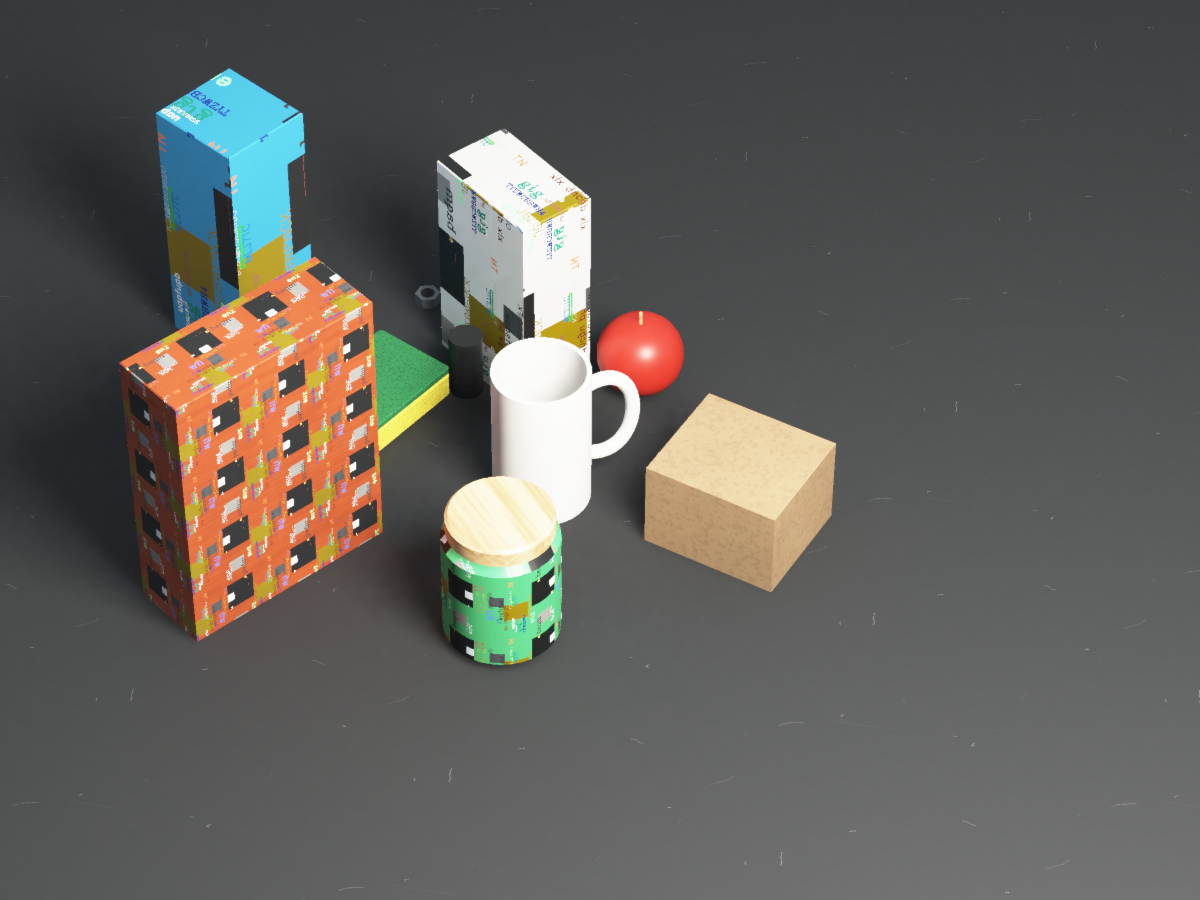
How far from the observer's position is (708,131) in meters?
2.972

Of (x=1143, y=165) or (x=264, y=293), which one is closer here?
(x=264, y=293)

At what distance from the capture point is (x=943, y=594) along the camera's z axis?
8.563 ft

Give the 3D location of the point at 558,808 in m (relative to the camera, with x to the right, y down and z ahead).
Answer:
(-0.027, 0.229, 2.468)

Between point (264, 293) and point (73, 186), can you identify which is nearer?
point (264, 293)

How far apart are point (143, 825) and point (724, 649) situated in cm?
40.5

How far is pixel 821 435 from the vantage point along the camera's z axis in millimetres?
2724

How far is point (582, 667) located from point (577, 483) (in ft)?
0.485

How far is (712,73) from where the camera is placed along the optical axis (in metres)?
3.025

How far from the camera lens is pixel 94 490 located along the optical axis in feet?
8.788

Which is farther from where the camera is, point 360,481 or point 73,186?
point 73,186

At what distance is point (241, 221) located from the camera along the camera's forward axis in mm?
2675

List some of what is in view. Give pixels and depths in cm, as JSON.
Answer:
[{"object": "jar", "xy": [501, 571], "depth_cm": 249.6}]

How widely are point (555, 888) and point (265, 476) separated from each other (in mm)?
338

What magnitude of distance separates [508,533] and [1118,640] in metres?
0.420

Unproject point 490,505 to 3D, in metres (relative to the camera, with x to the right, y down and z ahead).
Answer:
(-0.071, 0.036, 2.516)

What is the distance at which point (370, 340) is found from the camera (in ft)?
8.288

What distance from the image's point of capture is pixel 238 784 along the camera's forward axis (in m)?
2.482
